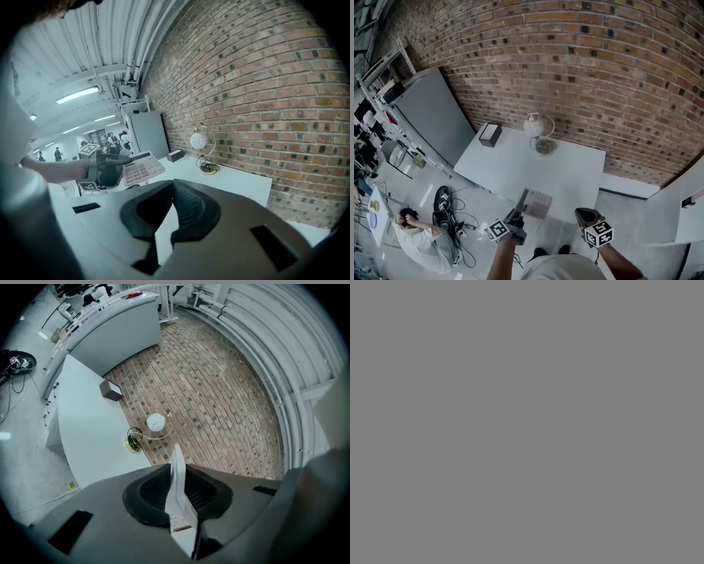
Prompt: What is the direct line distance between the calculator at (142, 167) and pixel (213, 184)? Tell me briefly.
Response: Roughly 50.2 centimetres.

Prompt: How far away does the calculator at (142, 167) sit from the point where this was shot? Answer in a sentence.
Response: The depth is 25.6 centimetres.

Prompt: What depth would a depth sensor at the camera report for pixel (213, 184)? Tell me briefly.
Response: Looks like 50.1 centimetres.

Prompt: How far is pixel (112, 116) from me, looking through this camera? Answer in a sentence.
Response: It's 368.5 centimetres away.

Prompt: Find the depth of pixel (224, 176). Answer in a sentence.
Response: It's about 53.8 centimetres away.

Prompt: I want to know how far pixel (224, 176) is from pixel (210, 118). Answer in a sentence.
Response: It's about 49.0 centimetres.

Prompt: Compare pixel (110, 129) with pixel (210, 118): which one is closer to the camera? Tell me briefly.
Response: pixel (210, 118)

